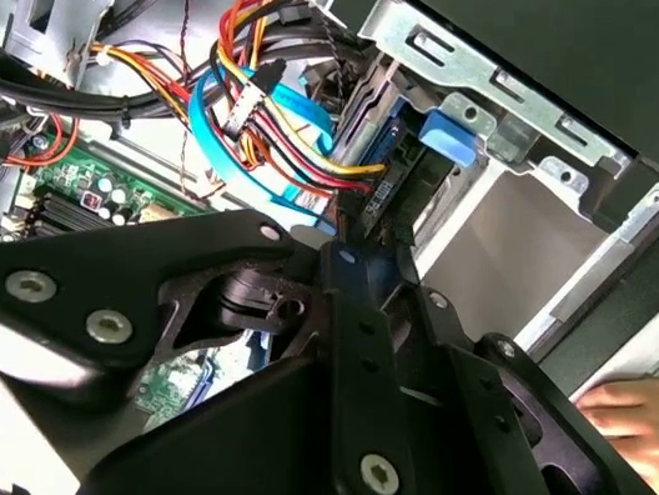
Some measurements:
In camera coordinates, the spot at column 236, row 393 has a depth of 7.6 centimetres.
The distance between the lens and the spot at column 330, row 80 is 26.6 centimetres.
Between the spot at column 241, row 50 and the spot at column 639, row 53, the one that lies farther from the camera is the spot at column 241, row 50.
